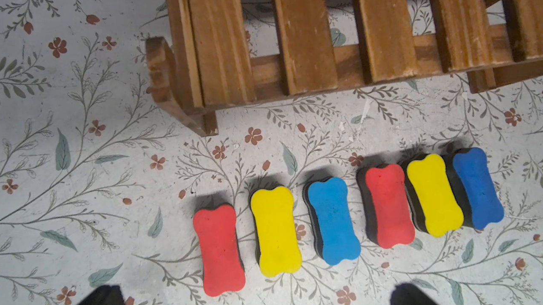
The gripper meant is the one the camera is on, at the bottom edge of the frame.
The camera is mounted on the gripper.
What is the projected distance from the fingertips to the red eraser @ 214,223 along the approach direction, in centimeters? A rough figure will do. Format: JSON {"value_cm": 12}
How much space is there between your fingertips and the blue eraser @ 335,239, in centimeters? A rough figure will do. Format: JSON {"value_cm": 18}
Need the left-right offset of the red eraser @ 214,223 wrt the fingertips. Use centimeters. A rough figure will do. Format: JSON Count right as positive. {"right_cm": -3}
Are the gripper fingertips closer than 23 centimeters to the yellow eraser @ 279,256? Format: JSON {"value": true}
